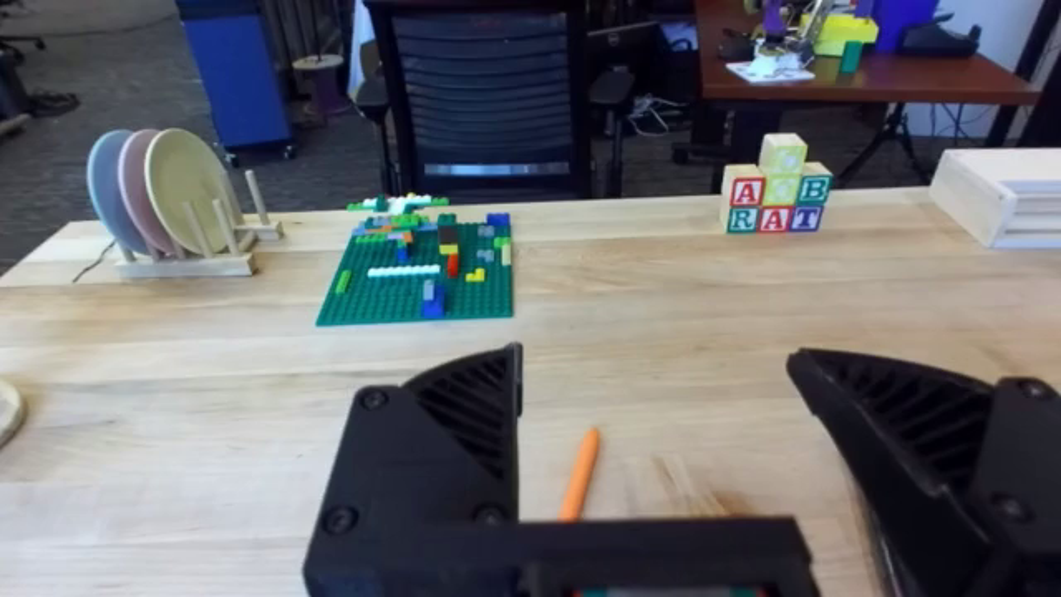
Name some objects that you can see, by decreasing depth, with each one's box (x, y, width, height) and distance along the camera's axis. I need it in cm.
1. yellow box: [801, 13, 78, 43]; 141.9 cm
2. brown wooden desk: [690, 0, 349, 186]; 140.5 cm
3. black office chair: [355, 0, 278, 202]; 136.0 cm
4. wooden alphabet block: [726, 207, 35, 27]; 58.5 cm
5. wooden alphabet block: [758, 206, 36, 26]; 58.4 cm
6. wooden alphabet block: [789, 206, 35, 26]; 58.2 cm
7. wooden alphabet block: [763, 176, 38, 30]; 56.7 cm
8. wooden alphabet block: [797, 163, 35, 43]; 56.6 cm
9. wooden alphabet block: [719, 164, 47, 65]; 56.5 cm
10. wooden alphabet block: [759, 133, 48, 44]; 54.8 cm
11. white wooden box: [930, 149, 131, 100]; 53.4 cm
12. round plate: [144, 129, 90, 123]; 53.0 cm
13. green lego baseplate: [317, 222, 197, 105]; 52.3 cm
14. round plate: [118, 129, 56, 125]; 50.3 cm
15. round plate: [86, 129, 62, 125]; 50.3 cm
16. brown wooden desk: [0, 189, 1061, 408]; 39.3 cm
17. orange marker: [559, 428, 41, 93]; 33.9 cm

